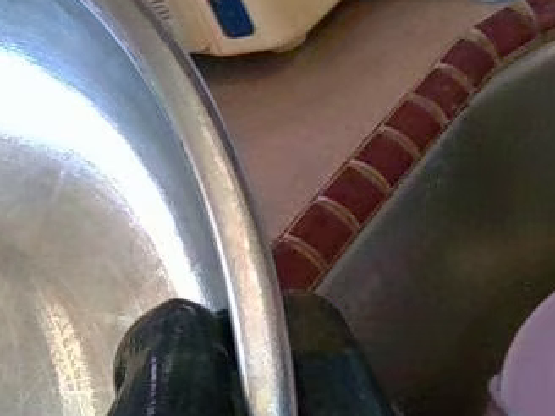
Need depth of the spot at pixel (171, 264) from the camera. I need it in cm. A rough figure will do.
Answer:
approx. 10 cm
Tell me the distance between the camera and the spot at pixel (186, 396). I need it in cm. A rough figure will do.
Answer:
approx. 6 cm
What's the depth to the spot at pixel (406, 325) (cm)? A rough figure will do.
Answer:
approx. 24 cm
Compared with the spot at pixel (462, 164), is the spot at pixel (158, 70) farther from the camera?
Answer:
no
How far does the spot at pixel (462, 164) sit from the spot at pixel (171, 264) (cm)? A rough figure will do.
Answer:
approx. 18 cm
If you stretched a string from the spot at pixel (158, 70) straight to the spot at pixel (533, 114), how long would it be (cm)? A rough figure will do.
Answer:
approx. 21 cm
